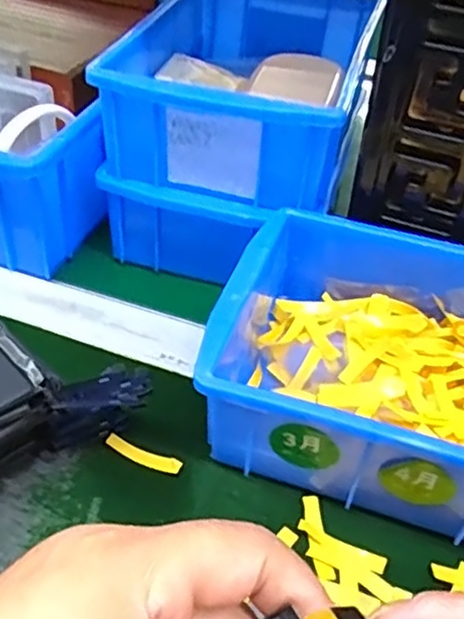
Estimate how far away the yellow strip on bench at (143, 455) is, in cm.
30.3
